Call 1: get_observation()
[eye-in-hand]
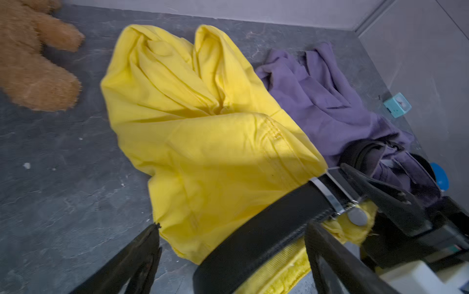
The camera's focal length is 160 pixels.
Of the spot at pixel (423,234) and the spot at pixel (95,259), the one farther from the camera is the spot at pixel (95,259).
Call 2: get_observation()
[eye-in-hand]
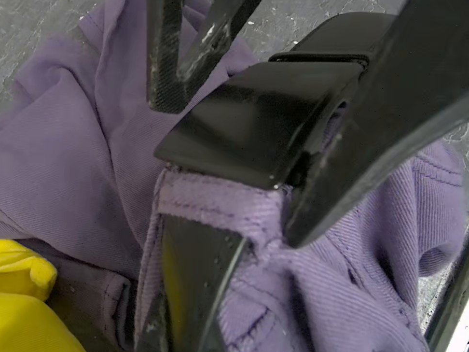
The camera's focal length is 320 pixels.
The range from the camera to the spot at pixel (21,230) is 263 mm.
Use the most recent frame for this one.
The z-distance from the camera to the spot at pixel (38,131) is 292 mm.
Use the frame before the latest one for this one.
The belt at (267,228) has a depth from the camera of 151 mm.
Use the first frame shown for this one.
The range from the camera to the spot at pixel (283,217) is 155 mm.
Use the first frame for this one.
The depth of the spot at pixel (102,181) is 266 mm.
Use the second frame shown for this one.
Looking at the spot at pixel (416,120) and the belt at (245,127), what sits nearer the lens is the spot at pixel (416,120).
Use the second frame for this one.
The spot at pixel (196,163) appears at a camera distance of 89 mm.
